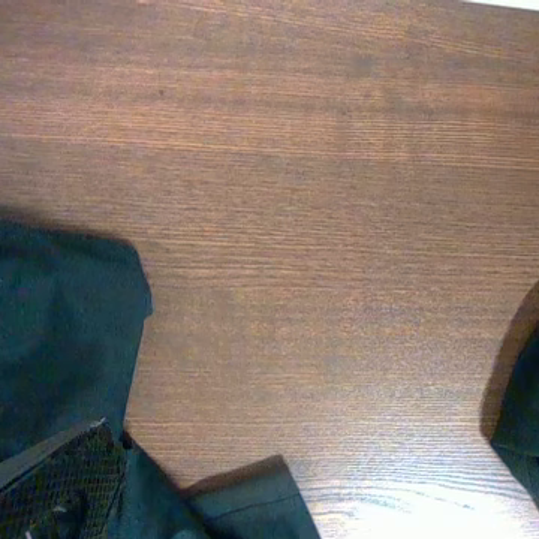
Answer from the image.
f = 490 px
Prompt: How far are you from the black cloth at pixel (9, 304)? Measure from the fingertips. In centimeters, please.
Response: 32.5 cm

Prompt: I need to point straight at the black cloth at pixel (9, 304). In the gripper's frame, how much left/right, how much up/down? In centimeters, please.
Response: 22.8 cm left, 8.8 cm down

